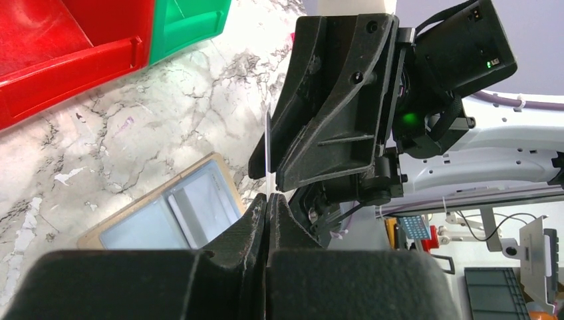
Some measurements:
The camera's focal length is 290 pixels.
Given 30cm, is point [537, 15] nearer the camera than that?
No.

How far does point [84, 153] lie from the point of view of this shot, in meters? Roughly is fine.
0.21

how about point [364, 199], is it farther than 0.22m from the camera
Yes.

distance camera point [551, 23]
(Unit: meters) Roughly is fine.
0.53

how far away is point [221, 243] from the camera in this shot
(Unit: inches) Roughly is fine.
3

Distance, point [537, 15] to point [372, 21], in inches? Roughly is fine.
23

